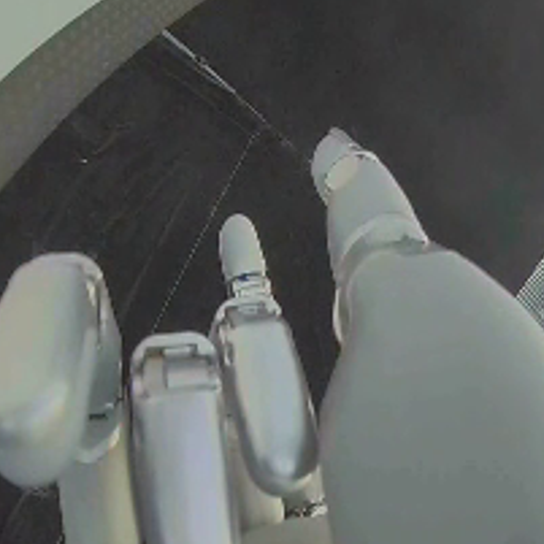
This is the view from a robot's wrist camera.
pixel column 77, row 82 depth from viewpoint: 27.6 cm.
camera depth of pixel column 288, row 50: 89.0 cm.
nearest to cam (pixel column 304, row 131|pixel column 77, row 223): Pixel column 77, row 223.
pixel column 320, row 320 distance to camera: 86.1 cm.
